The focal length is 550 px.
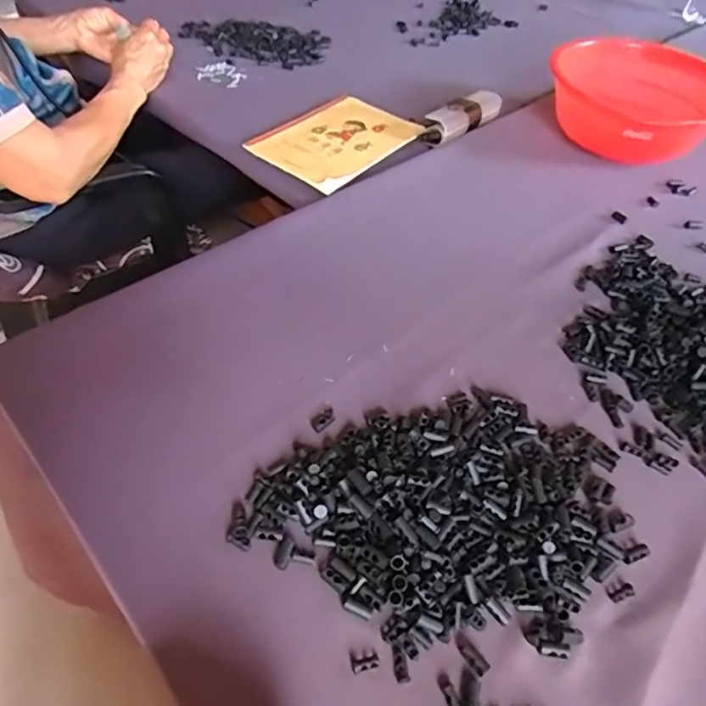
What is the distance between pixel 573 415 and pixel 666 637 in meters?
0.169

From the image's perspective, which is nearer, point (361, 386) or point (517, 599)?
point (517, 599)

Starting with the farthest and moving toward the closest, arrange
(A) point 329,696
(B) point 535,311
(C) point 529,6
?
(C) point 529,6, (B) point 535,311, (A) point 329,696

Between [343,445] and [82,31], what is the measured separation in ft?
2.661

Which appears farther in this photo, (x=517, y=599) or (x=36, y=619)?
(x=36, y=619)

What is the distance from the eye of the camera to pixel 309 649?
12.84 inches

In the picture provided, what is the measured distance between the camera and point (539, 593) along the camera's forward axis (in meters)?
0.352

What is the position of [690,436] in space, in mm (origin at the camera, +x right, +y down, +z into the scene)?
(282, 70, 455)

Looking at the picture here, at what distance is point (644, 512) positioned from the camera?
0.402 metres

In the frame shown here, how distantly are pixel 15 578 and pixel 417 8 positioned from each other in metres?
1.298

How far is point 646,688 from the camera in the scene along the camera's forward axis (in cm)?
32.8

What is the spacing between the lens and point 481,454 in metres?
0.419

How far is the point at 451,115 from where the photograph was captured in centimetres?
74.7

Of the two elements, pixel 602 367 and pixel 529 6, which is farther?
pixel 529 6

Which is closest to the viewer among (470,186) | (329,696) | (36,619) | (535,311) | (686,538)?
(329,696)

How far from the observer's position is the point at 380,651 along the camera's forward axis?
1.078ft

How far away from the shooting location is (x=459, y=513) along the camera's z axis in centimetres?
39.0

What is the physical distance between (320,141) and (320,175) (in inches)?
3.38

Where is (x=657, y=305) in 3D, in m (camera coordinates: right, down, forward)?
(0.300, -0.047, 0.537)

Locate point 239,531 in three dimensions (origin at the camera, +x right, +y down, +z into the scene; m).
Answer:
(-0.076, 0.120, 0.367)

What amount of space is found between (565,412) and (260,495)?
0.849 ft

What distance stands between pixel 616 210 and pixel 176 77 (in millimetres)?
670

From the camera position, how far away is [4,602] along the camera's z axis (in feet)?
2.789
